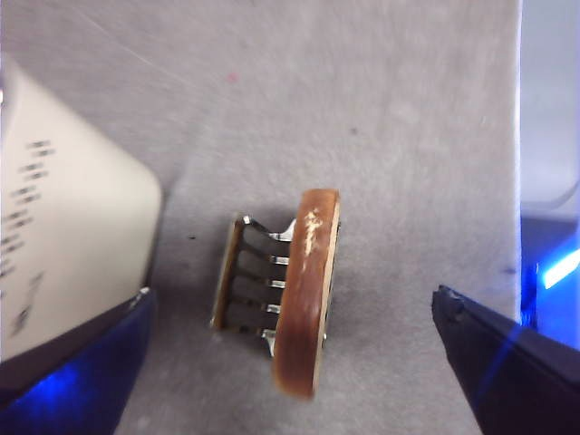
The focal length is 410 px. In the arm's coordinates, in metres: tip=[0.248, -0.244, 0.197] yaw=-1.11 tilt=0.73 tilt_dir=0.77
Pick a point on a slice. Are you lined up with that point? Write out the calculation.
Slice: pixel (307, 291)
Spot straight below the gripper: (364, 333)
Error right in the image ≈ -0.009 m
Error up in the image ≈ 0.011 m
Image right, in the arm's axes = (cos(yaw), sin(yaw)) = (cos(-1.11), sin(-1.11)) = (0.445, -0.896)
Image up, in the arm's axes = (-sin(yaw), cos(yaw)) = (0.896, 0.445)
Move = error right * image right + error up * image up = -0.009 * (0.445, -0.896) + 0.011 * (0.896, 0.445) = (0.006, 0.013) m
Goal = tip + move = (0.248, -0.244) + (0.006, 0.013) = (0.254, -0.231) m
Distance to move = sqrt(0.006^2 + 0.013^2) = 0.014 m
Lined up (within 0.02 m)? 0.014 < 0.02, so yes
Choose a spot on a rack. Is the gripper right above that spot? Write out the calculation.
Rack: pixel (246, 281)
Spot straight below the gripper: (364, 333)
Error right in the image ≈ -0.092 m
Error up in the image ≈ 0.042 m
Image right, in the arm's axes = (cos(yaw), sin(yaw)) = (cos(-1.11), sin(-1.11)) = (0.445, -0.896)
Image up, in the arm's axes = (-sin(yaw), cos(yaw)) = (0.896, 0.445)
Move = error right * image right + error up * image up = -0.092 * (0.445, -0.896) + 0.042 * (0.896, 0.445) = (-0.003, 0.101) m
Goal = tip + move = (0.248, -0.244) + (-0.003, 0.101) = (0.245, -0.143) m
Distance to move = sqrt((-0.003)^2 + 0.101^2) = 0.101 m
Lined up (within 0.02 m)? 0.101 >= 0.02, so no
